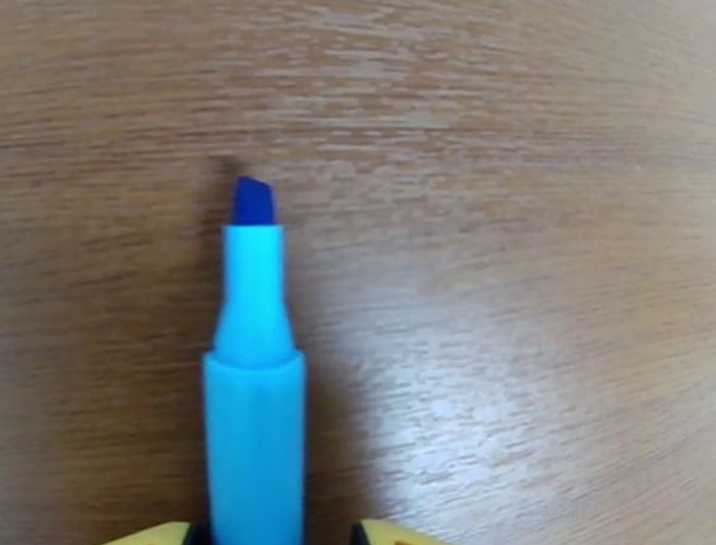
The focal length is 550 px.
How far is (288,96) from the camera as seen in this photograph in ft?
0.274

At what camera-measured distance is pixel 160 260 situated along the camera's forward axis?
80 mm

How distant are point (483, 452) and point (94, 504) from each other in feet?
0.244

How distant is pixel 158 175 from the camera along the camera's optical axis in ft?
0.259

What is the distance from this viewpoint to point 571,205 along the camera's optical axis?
0.103m

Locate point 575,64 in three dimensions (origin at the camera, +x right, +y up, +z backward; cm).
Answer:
(4.6, 4.2, -10.0)

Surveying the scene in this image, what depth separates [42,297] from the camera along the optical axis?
75 millimetres

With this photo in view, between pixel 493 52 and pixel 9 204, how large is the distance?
0.088 metres

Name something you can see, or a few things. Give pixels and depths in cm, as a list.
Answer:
- uncapped blue pen (254, 415): 7.3 cm

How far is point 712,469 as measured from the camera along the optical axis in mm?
138

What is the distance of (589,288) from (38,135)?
107 millimetres

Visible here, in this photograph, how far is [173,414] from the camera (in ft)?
0.275

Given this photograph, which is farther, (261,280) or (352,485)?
(352,485)

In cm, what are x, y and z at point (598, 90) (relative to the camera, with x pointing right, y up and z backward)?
(5.2, 3.8, -10.3)

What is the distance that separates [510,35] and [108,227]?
0.263 feet

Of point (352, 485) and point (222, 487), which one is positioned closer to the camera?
point (222, 487)

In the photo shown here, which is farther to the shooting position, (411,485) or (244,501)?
(411,485)

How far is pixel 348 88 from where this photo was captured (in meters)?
0.086
